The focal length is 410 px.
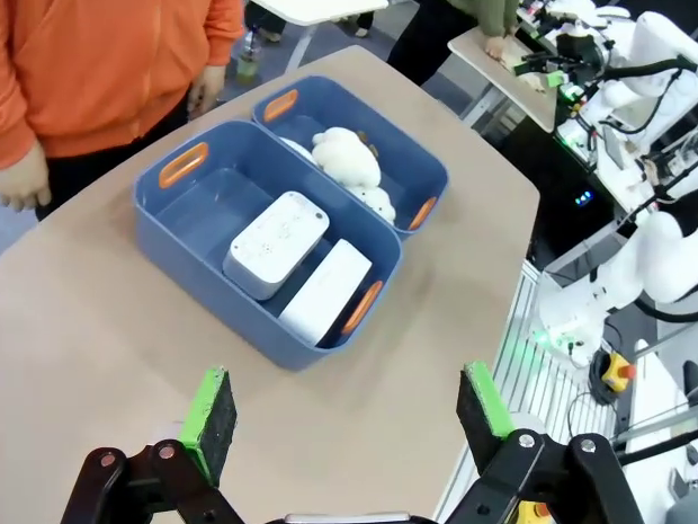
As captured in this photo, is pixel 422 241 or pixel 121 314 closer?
pixel 121 314

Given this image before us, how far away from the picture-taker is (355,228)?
1.726ft

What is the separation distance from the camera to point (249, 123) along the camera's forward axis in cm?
49.3

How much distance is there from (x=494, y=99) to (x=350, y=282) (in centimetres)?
156.9

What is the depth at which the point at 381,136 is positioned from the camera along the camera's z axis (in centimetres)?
65.7

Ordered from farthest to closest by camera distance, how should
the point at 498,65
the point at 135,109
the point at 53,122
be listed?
the point at 498,65, the point at 135,109, the point at 53,122

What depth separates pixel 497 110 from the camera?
2904 millimetres

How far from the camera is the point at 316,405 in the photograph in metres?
0.45

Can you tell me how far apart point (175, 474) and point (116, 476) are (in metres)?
0.02

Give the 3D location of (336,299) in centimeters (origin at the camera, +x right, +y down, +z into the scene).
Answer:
(-1.4, 4.0, 43.6)

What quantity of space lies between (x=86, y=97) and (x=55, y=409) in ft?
1.19

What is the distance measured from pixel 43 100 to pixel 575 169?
1.99 metres

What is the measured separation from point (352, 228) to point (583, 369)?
2.511 feet

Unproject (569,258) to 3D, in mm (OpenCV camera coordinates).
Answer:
(1200, -21, 2010)

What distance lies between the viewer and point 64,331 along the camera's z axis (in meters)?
0.36

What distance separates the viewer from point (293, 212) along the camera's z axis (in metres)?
0.50

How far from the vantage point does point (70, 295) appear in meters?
0.38

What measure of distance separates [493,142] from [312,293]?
9.049 ft

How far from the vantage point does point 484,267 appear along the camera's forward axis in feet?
2.29

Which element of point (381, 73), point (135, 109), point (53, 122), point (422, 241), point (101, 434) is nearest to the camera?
point (101, 434)

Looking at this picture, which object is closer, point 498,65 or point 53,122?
point 53,122

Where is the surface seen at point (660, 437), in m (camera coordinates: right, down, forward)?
(0.873, 0.487, 0.827)

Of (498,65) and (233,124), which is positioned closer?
(233,124)
